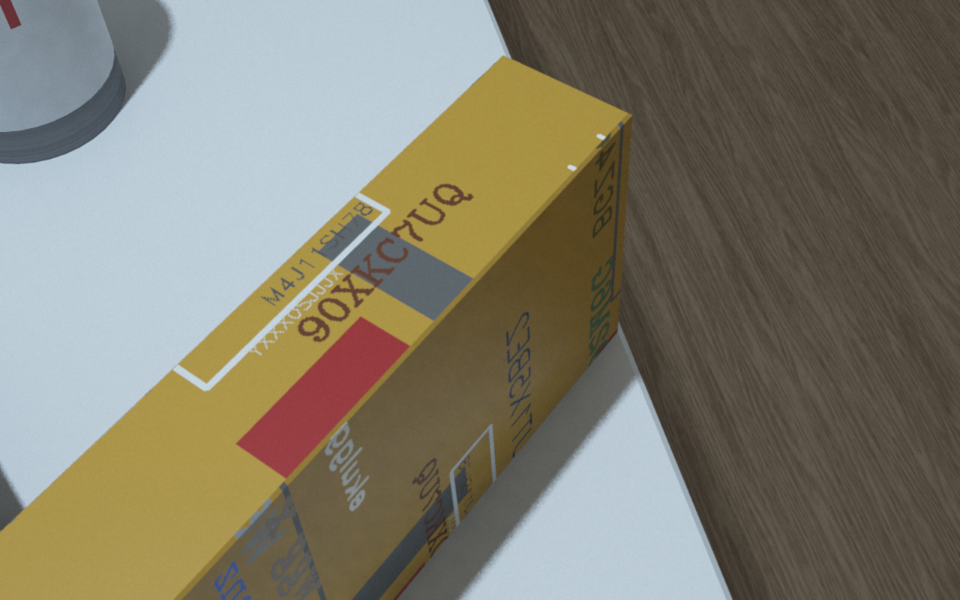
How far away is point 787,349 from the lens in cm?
124.9

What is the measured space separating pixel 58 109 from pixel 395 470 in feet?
0.659

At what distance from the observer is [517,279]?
283 mm

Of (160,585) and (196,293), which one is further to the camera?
(196,293)

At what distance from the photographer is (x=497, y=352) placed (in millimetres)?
294

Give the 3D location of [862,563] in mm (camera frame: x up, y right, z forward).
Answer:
(-233, 337, 1105)

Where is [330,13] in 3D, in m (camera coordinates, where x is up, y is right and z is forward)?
(0.104, -0.055, 0.457)

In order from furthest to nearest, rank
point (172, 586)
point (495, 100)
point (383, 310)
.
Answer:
1. point (495, 100)
2. point (383, 310)
3. point (172, 586)

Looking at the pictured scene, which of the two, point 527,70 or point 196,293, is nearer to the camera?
point 527,70

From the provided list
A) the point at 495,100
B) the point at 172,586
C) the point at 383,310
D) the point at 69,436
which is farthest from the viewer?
the point at 69,436

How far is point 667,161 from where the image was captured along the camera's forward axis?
141.2 centimetres

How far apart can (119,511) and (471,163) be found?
0.109 metres

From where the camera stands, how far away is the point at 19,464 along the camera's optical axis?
346 mm

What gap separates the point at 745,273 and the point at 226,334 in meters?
1.101

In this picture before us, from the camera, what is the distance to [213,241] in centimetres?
39.2

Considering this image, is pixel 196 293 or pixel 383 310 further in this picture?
pixel 196 293

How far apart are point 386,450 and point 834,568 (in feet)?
3.025

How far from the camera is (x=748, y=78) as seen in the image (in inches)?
58.62

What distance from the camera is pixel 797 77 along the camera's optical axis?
4.875 feet

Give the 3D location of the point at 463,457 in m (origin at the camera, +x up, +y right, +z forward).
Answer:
(-0.039, -0.004, 0.308)

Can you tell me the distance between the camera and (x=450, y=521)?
32.1 centimetres

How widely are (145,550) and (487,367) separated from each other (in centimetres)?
9.5

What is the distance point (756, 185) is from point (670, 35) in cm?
26.4
